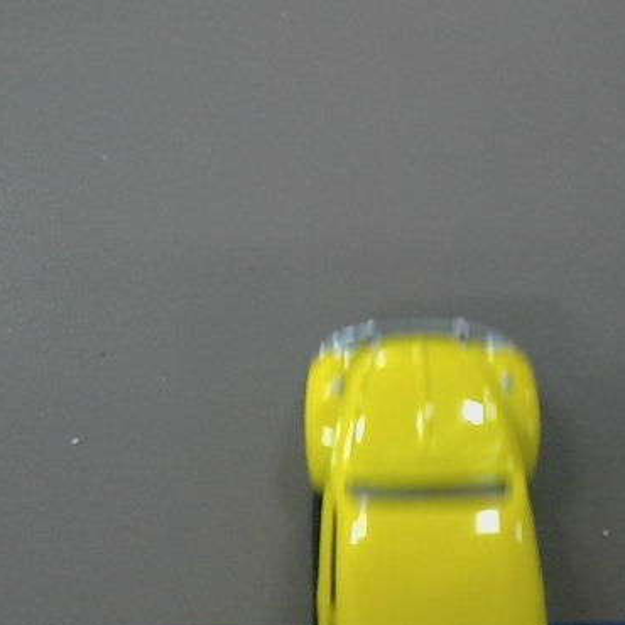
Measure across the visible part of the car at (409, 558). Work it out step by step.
Real size ~ 4.1 cm
Opposite edges: (314, 559), (537, 557)
Size in the image = sqrt((537 - 314)**2 + (559 - 557)**2) = 223 px
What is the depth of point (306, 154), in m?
0.199
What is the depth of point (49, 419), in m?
0.181
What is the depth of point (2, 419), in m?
0.181
